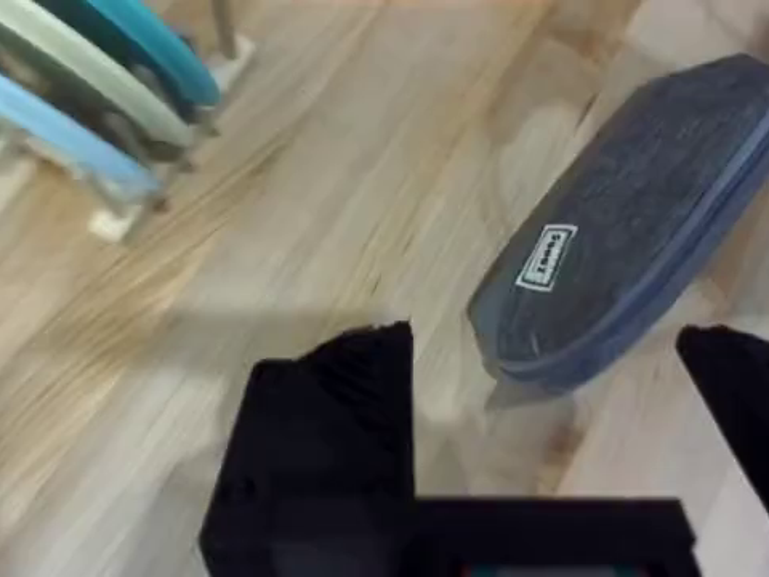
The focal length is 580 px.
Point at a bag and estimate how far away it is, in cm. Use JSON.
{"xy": [644, 209], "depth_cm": 27.5}
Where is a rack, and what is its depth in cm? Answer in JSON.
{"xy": [116, 221], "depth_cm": 27.6}
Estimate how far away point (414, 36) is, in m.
0.34
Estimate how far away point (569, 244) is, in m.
0.29
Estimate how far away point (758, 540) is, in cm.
34.7
